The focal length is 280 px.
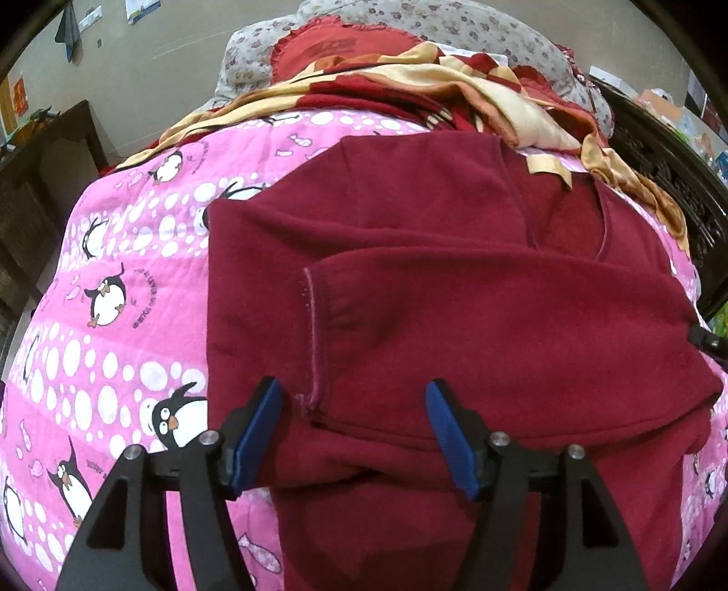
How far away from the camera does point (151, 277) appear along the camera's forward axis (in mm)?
154

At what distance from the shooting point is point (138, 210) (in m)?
0.175

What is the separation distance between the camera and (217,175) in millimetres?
176

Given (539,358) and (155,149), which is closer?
(539,358)

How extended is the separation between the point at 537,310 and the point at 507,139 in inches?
6.90

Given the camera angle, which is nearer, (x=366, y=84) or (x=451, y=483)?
(x=451, y=483)

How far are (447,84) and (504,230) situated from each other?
18.1 cm

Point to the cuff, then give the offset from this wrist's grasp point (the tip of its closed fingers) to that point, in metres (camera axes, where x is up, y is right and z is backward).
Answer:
(314, 328), offset (0.028, -0.015, 0.016)

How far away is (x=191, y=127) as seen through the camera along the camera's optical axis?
216 mm

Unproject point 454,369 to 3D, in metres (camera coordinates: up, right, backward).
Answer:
(-0.025, 0.045, -0.114)

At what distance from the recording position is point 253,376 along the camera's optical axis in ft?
0.377

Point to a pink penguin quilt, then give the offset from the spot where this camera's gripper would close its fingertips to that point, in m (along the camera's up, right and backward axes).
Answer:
[114,273], offset (0.063, -0.180, -0.023)

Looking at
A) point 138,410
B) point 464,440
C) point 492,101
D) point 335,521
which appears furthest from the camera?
point 492,101

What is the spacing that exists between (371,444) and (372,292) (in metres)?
0.064

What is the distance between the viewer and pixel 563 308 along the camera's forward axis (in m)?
0.121

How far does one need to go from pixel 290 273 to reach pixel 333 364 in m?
0.047

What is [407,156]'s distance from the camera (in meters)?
0.153

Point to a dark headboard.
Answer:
(660, 150)

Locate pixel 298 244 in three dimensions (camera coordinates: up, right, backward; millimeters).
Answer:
(32, -26, -130)

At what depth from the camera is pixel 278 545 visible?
0.303 ft
